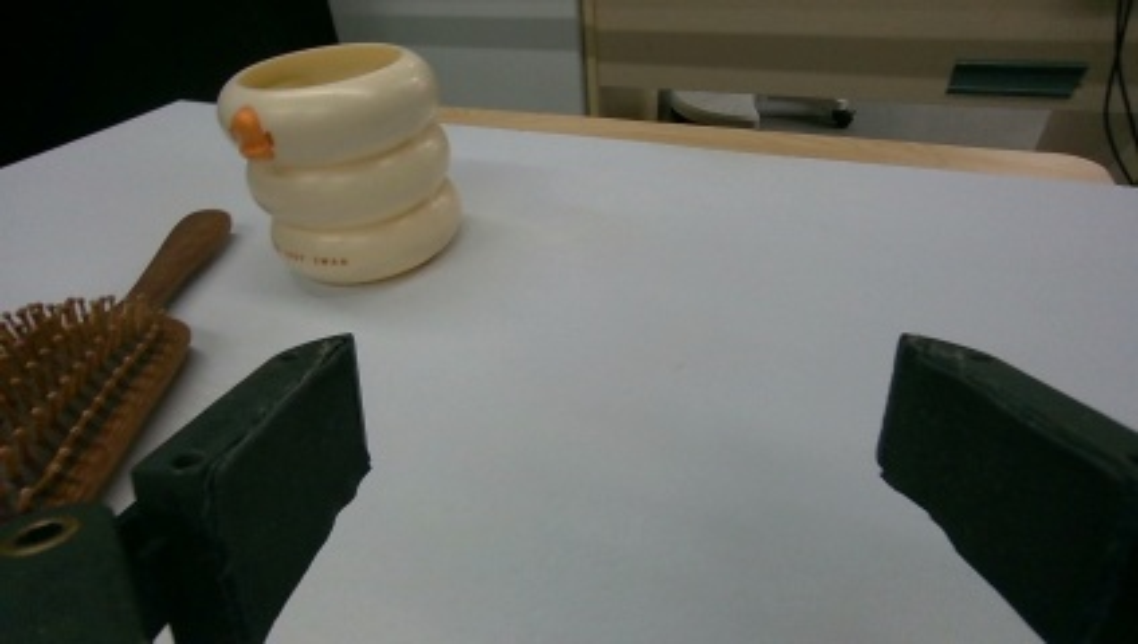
[request] I need the width of the cup.
[reply] Approx. 9.6 centimeters.
[request] I'd like the distance from the camera to the cup.
[reply] Approx. 24.7 centimeters.
[request] Range to the brush handle?
[reply] Approx. 32.6 centimeters.
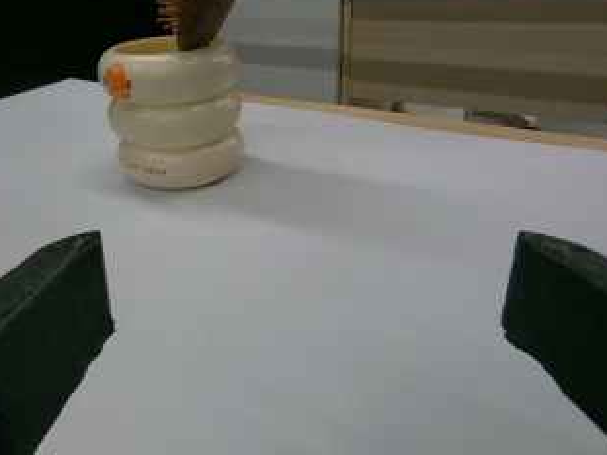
[request] I need the width of the cream jar.
[reply] Approx. 9.5 centimeters.
[request] I'd like the distance from the camera to the cream jar.
[reply] Approx. 29.3 centimeters.
[request] Range to the hairbrush?
[reply] Approx. 26.1 centimeters.
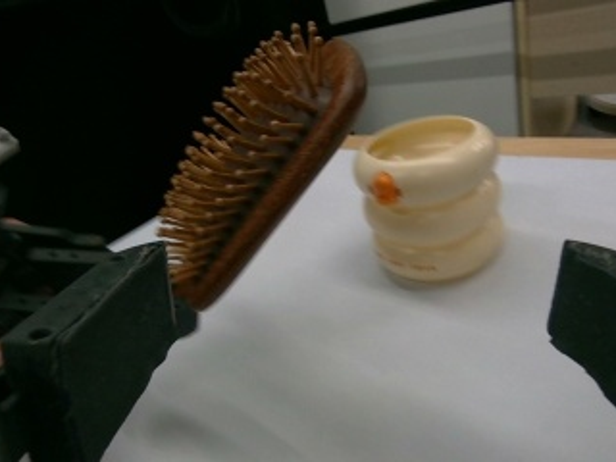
[request] I'd like the distance from the camera to the hairbrush.
[reply] Approx. 16.1 centimeters.
[request] Range to the cream jar?
[reply] Approx. 26.4 centimeters.
